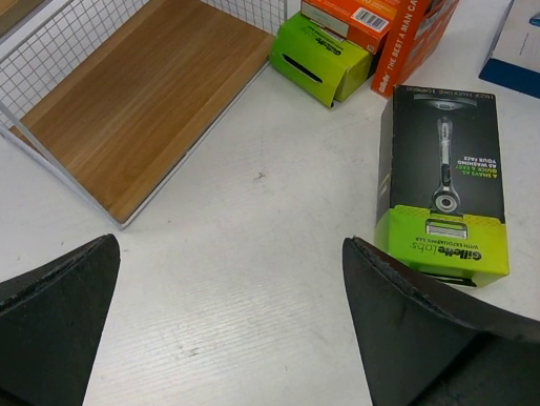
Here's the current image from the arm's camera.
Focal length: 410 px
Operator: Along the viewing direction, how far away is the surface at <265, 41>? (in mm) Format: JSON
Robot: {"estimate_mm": 497}
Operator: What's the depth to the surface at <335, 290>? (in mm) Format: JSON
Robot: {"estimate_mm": 390}
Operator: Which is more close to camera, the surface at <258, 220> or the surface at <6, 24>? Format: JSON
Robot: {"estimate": "surface at <6, 24>"}
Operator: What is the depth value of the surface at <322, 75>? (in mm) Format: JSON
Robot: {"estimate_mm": 443}
